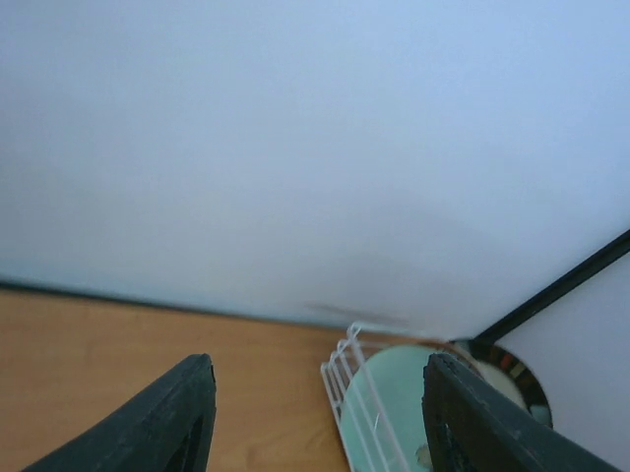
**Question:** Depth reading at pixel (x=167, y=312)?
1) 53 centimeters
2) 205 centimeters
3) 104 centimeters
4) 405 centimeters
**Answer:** 1

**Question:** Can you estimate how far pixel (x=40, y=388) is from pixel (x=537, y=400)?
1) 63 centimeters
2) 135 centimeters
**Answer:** 1

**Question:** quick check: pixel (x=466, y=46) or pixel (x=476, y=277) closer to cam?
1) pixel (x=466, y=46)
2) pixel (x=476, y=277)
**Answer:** 1

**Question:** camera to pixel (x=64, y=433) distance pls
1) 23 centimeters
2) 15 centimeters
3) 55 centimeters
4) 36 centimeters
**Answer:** 4

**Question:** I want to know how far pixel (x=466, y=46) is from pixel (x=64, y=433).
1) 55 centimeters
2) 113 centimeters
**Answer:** 1

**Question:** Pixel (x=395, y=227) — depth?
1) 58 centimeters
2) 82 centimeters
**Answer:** 1

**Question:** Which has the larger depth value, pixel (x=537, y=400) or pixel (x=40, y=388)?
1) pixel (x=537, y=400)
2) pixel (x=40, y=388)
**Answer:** 1

